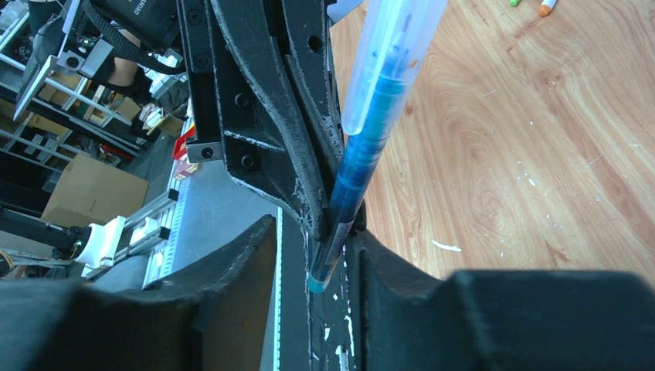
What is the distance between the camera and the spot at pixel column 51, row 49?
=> The camera is 60.8 cm from the spot at pixel column 51, row 49.
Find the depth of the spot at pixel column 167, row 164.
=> The camera is 342.3 cm from the spot at pixel column 167, row 164.
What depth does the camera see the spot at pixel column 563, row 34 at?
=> It's 37.1 cm away.
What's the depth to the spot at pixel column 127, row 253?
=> About 86.7 cm.
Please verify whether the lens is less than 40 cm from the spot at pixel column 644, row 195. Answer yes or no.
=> Yes
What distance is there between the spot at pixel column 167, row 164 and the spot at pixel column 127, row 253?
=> Estimated: 280.9 cm.
